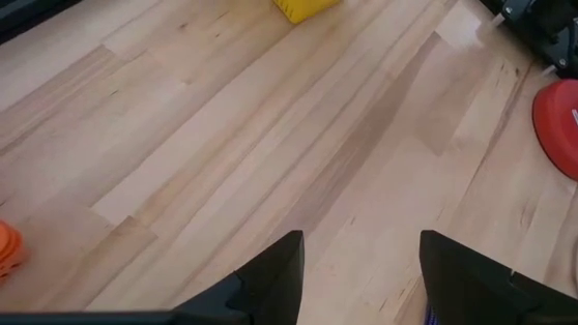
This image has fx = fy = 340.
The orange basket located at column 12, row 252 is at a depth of 18.0 centimetres.
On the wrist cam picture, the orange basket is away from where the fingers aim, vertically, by 3.8 centimetres down.
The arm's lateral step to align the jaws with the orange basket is 18.5 centimetres to the left.
